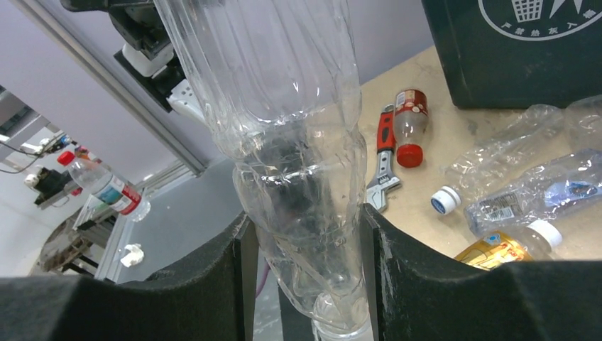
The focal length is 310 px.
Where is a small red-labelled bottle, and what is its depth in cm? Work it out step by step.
Pixel: (410, 121)
Edge pixels: (394, 128), (426, 128)
Size in pixels = 426 − 394 = 32 px
Physical size ≈ 5.0 cm
Distance = focal length × physical size ÷ size in pixels = 310 × 5.0 ÷ 32 = 48.4 cm
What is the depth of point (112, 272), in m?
0.635
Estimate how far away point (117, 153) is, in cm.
76.2
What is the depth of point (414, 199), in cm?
43.5
